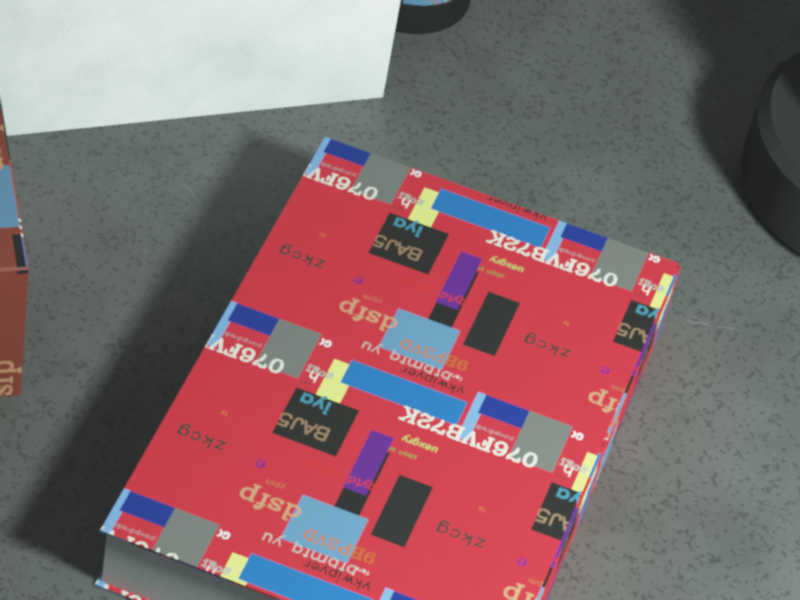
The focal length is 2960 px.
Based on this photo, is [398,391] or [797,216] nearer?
[398,391]

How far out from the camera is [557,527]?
0.943m

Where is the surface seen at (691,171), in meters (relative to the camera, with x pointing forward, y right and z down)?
(1.103, 0.108, -0.048)

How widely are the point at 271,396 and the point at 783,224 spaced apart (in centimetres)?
22.1

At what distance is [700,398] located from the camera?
40.44 inches

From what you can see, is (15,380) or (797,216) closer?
(15,380)

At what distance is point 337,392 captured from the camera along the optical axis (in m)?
0.968

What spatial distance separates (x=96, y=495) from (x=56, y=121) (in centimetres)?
16.8

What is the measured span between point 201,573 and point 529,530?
106mm

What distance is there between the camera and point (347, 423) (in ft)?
3.149

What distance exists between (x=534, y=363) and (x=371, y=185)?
0.308 feet

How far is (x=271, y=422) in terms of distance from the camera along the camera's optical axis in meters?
0.956

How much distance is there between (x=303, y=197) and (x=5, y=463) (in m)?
0.143

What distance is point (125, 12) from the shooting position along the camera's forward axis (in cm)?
103.8

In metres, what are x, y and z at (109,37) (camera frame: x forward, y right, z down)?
(1.045, -0.102, -0.093)

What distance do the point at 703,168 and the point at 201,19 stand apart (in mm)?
198

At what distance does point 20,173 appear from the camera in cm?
105.5

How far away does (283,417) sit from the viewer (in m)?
0.958

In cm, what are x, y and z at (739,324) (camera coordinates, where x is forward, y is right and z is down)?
(105.4, 12.1, 0.9)

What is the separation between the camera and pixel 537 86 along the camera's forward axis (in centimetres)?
112.3
